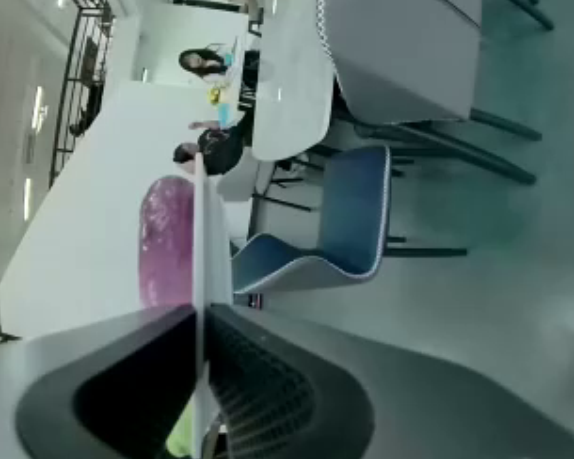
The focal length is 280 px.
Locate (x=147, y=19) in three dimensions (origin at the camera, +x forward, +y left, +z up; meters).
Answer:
(4.993, 3.071, 4.927)

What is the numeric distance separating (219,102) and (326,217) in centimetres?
151.8

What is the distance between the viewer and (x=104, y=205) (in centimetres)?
331.1

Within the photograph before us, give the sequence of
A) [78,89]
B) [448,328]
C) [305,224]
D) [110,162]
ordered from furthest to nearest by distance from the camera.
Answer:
[78,89]
[110,162]
[305,224]
[448,328]

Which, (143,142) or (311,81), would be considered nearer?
(311,81)

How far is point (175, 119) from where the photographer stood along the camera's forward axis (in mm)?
3345

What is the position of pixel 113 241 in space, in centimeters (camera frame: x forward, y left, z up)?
(344.5, 232.4, -24.1)

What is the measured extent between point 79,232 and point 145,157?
1.45m

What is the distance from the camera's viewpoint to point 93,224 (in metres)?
3.32

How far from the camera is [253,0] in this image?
1805mm

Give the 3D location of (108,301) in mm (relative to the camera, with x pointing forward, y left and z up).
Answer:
(3595, 2487, -1147)

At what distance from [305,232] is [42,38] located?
323.13 inches

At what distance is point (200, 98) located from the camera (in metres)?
3.39

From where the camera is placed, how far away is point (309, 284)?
868 mm

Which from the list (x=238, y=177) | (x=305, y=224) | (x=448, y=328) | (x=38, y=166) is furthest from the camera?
(x=38, y=166)

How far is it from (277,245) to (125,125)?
3.23 m

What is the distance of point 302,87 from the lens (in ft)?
2.13

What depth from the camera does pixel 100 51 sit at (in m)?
4.32

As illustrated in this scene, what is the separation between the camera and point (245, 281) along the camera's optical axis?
89.7cm

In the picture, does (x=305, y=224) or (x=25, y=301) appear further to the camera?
(x=25, y=301)

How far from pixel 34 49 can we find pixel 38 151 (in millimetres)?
3013

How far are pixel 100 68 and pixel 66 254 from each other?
3981 mm
